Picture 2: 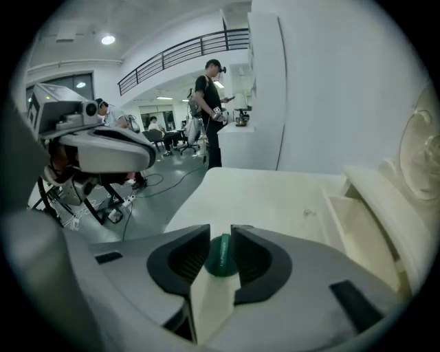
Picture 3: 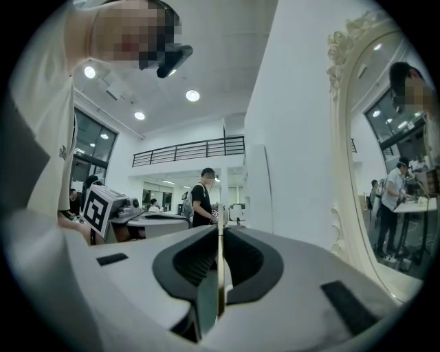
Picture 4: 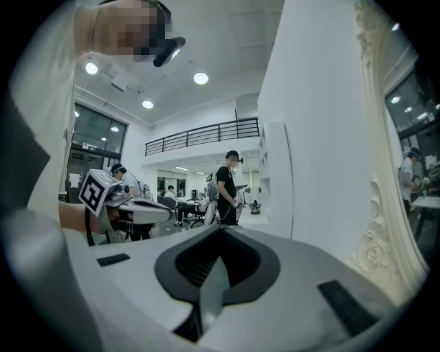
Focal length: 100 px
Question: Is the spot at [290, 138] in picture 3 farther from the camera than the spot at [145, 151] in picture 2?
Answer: yes

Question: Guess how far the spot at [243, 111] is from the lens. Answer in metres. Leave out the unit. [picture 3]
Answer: 4.27

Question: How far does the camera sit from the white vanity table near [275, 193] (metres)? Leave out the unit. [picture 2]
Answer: 0.21

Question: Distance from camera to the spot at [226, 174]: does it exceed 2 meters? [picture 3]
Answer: yes

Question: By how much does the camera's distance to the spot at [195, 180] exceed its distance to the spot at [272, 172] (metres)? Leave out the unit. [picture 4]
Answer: 4.83

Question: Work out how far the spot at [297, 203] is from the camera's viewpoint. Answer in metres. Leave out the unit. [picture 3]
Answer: 0.57

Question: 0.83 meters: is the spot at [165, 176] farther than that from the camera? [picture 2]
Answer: yes

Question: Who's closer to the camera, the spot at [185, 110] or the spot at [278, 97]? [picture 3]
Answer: spot at [278, 97]

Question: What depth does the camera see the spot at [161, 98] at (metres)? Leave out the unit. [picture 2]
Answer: 4.11

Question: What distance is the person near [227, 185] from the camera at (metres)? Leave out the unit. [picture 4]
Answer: 1.46

